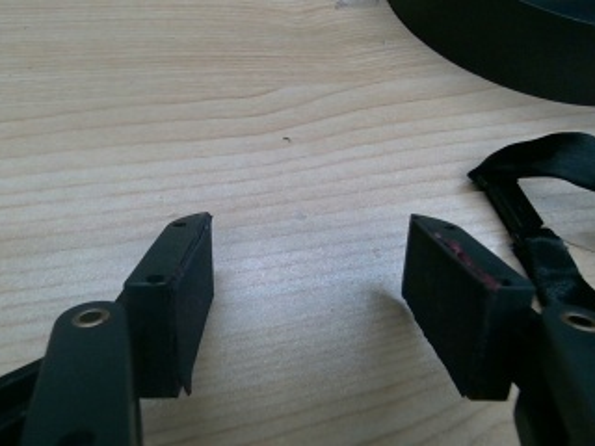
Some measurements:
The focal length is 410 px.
Is pixel (209, 47) nearer than 26cm to the camera or not?
A: No
B: Yes
B

Compared with pixel (594, 84), is pixel (586, 249) closer to the camera?
A: No
B: Yes
B

Range to the strap at (568, 157)?
A: 11.8cm
B: 6.0cm
C: 8.4cm
D: 4.2cm
A

When you look at this picture and think about how far things are from the camera, which would you say is nearer, pixel (402, 75) or pixel (515, 190)?
A: pixel (515, 190)
B: pixel (402, 75)
A

What depth would a depth sensor at the camera report for pixel (162, 88)?
A: 6.9cm
B: 1.6cm
C: 3.3cm
D: 14.4cm
D

Estimate how far from the lens pixel (279, 142) is.
A: 63.1cm
B: 29.4cm
C: 13.7cm
C

